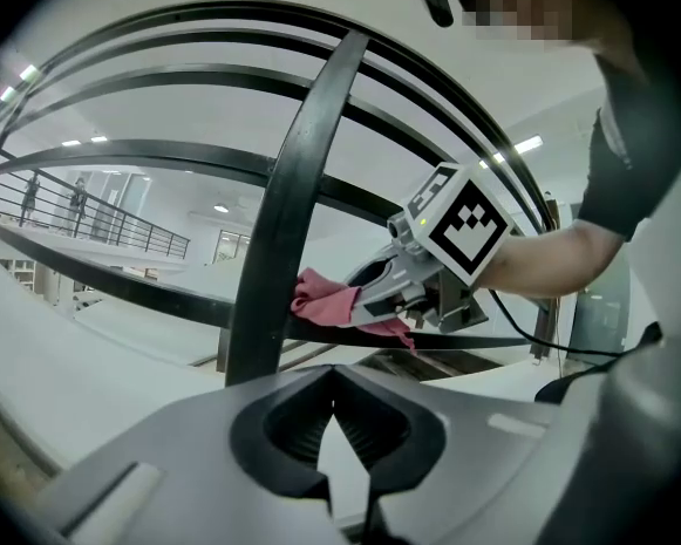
Locate the cloth and estimate the distance from the camera (metres). (324, 301), 0.18 metres
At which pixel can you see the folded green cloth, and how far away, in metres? There isn't a folded green cloth in this view.
does the camera sit more than 0.4 metres from pixel (463, 295) no
